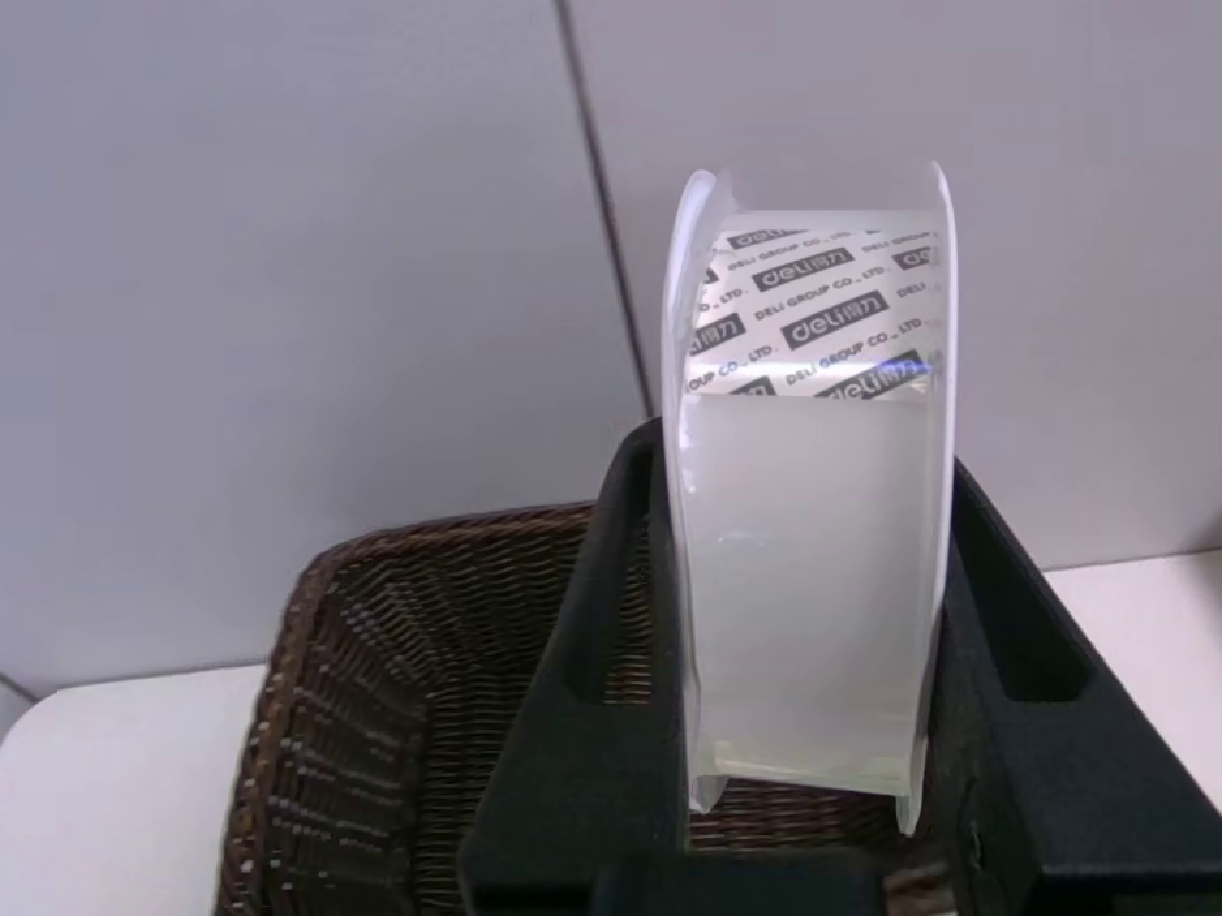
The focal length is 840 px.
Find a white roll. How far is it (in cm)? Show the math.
Position in the image: (808, 330)
Edges: (670, 491), (949, 499)
Span in the image = sqrt((949 - 670)**2 + (499 - 491)**2) = 279 px
True span ~ 4.3 cm
Distance = focal length * true span / span in the image = 840 * 4.3 / 279 = 12.9 cm
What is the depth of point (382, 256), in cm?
31.5
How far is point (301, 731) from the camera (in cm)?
36.1
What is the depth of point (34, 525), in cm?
40.0
